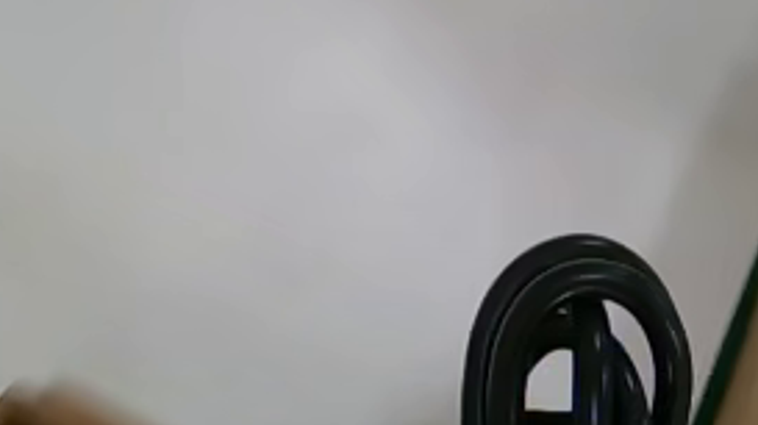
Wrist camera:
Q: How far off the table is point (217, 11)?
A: 0.0 inches
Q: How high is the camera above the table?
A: 13.0 inches
